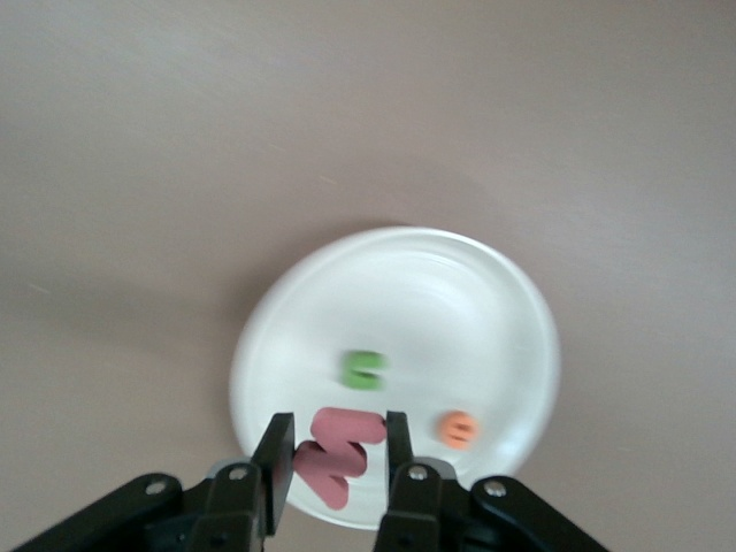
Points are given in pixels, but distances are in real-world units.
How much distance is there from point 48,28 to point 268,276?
165mm

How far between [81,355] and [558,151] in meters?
0.314

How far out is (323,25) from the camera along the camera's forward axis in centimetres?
24.2

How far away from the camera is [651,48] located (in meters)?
0.278

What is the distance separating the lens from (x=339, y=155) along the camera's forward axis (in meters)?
0.258

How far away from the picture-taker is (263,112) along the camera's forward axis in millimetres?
246

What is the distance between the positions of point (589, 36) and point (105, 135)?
28.6 cm

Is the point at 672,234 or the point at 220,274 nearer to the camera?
the point at 220,274

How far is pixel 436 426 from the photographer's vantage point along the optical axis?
0.989 feet

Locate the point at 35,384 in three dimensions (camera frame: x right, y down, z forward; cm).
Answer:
(-19.4, 6.2, 25.4)

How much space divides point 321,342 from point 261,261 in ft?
0.198

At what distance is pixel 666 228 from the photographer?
1.010ft

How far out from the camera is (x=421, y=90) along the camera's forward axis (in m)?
0.258

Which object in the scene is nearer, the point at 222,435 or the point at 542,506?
the point at 542,506

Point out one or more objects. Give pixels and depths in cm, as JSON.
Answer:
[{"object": "beige plate", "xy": [495, 312], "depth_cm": 28.4}]

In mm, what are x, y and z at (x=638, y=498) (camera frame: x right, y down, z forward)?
(217, 179, 357)

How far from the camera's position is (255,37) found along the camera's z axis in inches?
9.33

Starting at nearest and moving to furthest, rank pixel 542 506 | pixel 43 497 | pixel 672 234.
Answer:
1. pixel 542 506
2. pixel 43 497
3. pixel 672 234
